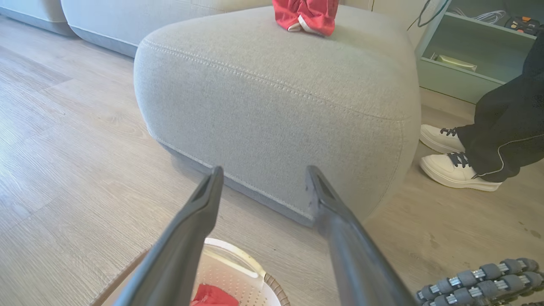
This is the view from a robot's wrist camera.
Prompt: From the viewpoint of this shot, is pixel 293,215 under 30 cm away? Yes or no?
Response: no

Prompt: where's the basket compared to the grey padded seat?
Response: the basket is on the floor in front of the seat.

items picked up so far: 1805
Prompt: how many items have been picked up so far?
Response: 1805 items

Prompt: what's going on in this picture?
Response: a gripper is held over a basket on a wood-look floor, in front of a light grey padded seat with something red on it and a person standing off to the right.

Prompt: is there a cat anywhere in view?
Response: no, no cat

